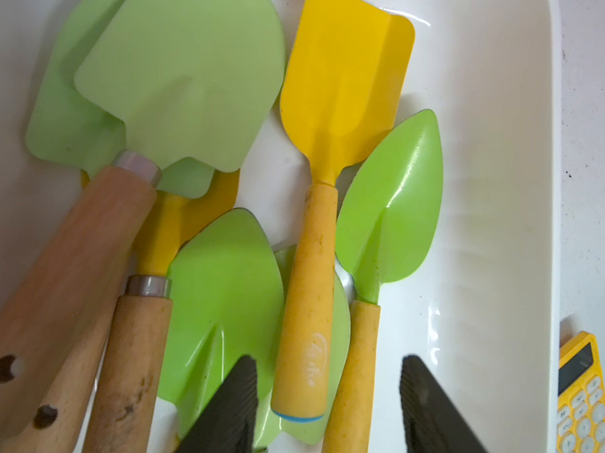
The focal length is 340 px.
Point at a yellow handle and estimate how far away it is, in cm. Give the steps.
Location: (307, 322)
Endpoints: (286, 298), (333, 304)
Size in the image = sqrt((333 - 286)**2 + (304 - 298)**2) = 47 px
Physical size ~ 2.2 cm
Distance from the camera = focal length * physical size / size in the image = 340 * 2.2 / 47 = 15.9 cm
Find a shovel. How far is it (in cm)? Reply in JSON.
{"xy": [354, 42], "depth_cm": 18.1}
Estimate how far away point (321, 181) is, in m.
0.177
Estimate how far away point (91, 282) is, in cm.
11.1
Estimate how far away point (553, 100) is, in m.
0.163
